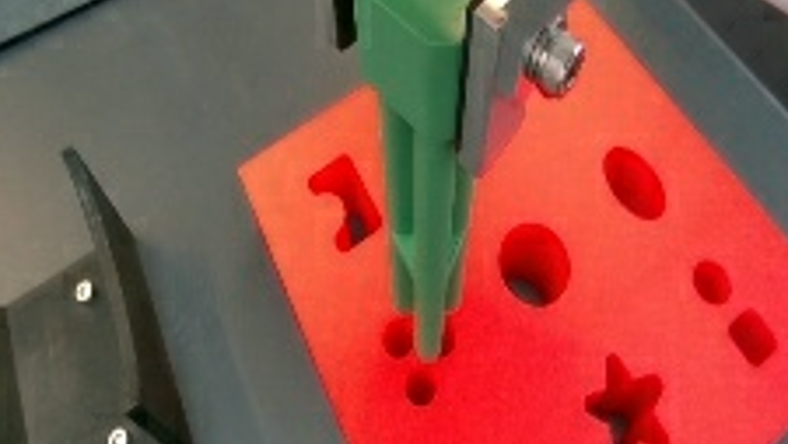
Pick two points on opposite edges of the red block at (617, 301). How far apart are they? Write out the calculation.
Real span ≈ 23.3 cm
Endpoints: (337, 418), (780, 234)
Span in pixels = √((780 − 337)² + (418 − 234)²) = 480 px
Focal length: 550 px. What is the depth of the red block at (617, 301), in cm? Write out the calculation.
Depth = focal length × real span / span in pixels = 550 × 23.3 / 480 = 26.7 cm
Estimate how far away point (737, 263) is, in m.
0.271
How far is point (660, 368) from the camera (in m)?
0.251
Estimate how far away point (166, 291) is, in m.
0.329
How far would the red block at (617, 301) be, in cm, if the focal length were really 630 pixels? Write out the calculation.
Depth = focal length × real span / span in pixels = 630 × 23.3 / 480 = 30.6 cm
